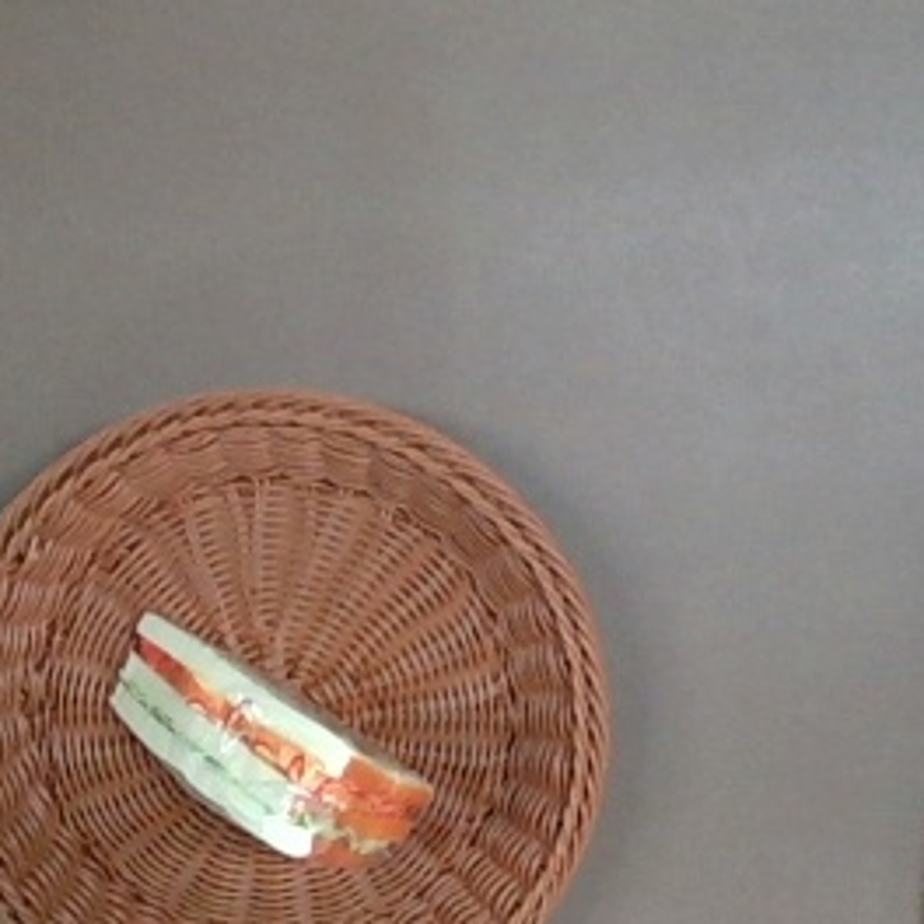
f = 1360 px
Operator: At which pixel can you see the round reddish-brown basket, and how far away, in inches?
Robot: x=57, y=890, 24.2 inches
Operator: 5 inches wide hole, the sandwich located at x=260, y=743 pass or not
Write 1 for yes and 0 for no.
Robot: 1
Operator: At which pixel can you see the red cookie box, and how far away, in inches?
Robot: I'd need a view that shows the red cookie box, and this one doesn't.
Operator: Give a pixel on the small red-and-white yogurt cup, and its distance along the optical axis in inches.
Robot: There isn't a small red-and-white yogurt cup in this view.
